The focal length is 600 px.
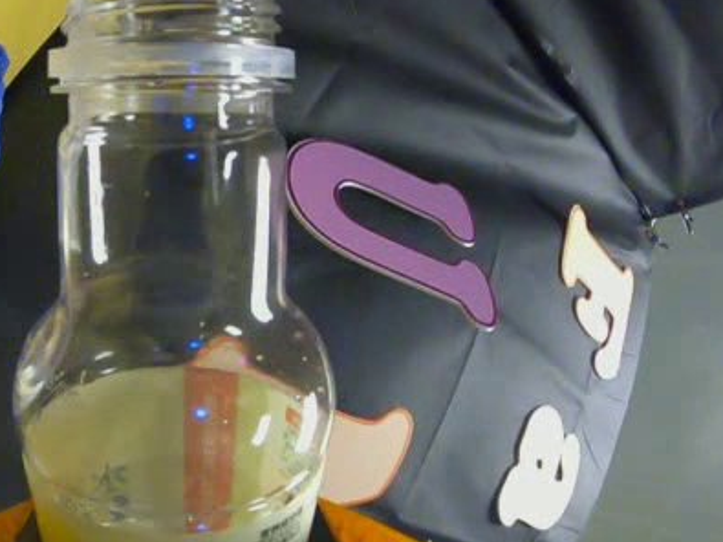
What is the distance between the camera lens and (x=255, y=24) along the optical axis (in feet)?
0.273

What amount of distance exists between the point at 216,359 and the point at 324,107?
778 millimetres

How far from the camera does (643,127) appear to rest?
3.575 ft

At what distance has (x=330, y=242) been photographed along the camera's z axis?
0.724m

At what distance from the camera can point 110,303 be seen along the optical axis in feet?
0.282

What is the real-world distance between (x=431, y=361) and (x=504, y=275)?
0.758ft

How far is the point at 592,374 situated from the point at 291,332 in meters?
1.099

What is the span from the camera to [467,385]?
0.836 meters

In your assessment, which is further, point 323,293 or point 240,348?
point 323,293

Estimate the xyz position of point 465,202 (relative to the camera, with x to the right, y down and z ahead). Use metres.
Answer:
(0.167, -0.117, 0.901)

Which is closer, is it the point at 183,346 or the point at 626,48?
the point at 183,346

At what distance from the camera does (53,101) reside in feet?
1.834

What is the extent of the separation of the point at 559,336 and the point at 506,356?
0.546ft

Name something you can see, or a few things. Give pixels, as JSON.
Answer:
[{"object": "clear water bottle", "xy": [174, 308]}]

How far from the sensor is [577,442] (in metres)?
1.015

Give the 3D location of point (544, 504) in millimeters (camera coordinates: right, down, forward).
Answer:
(356, 459, 937)

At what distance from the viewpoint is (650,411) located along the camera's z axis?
143.6 centimetres

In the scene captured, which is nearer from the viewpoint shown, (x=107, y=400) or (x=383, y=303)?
(x=107, y=400)
